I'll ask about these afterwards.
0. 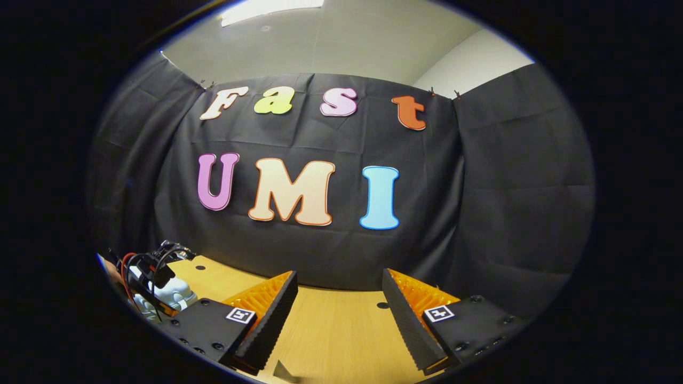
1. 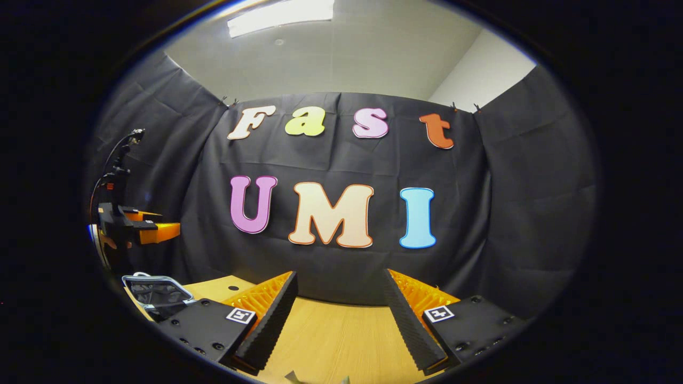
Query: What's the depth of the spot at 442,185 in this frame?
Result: Approx. 72.5 centimetres.
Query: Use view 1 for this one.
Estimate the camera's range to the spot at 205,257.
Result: Approx. 67.8 centimetres.
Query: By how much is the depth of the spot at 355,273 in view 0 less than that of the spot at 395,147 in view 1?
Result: 11.3 centimetres.
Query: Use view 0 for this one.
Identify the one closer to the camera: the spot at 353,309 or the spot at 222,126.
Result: The spot at 353,309.
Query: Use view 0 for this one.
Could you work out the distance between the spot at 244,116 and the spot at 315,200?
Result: Approx. 66.8 centimetres.
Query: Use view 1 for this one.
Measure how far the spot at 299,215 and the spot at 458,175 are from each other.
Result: Approx. 81.2 centimetres.
